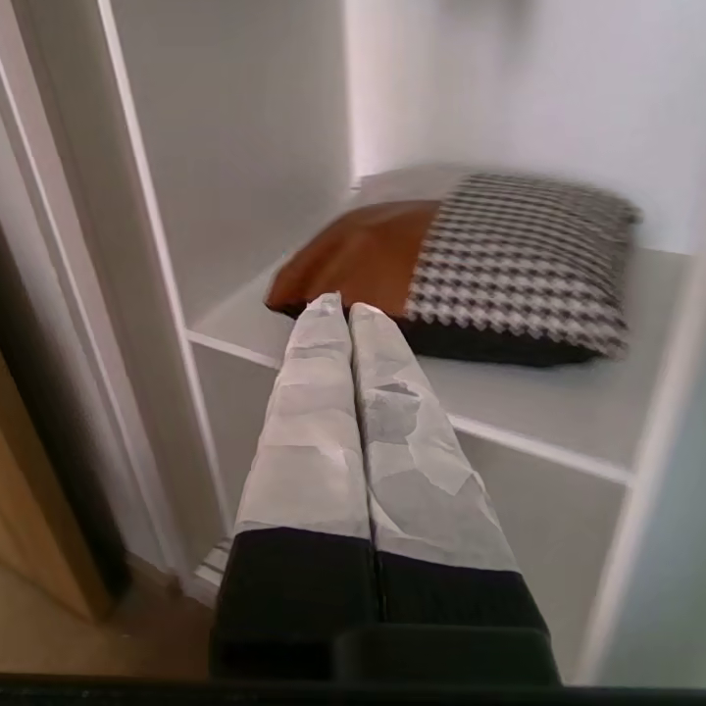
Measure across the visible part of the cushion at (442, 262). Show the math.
Physical size ~ 37.5 cm
Endpoints: (302, 248), (621, 280)
Apparent size = sqrt((621 - 302)**2 + (280 - 248)**2) = 321 px
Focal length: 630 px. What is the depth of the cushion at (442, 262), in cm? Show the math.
Distance from the camera = focal length * physical size / apparent size = 630 * 37.5 / 321 = 73.6 cm
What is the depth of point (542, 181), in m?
0.908
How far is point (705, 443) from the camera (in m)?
0.443
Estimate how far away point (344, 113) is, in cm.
103.9
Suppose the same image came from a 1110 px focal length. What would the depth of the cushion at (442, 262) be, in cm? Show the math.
Distance from the camera = focal length * physical size / apparent size = 1110 * 37.5 / 321 = 129.7 cm
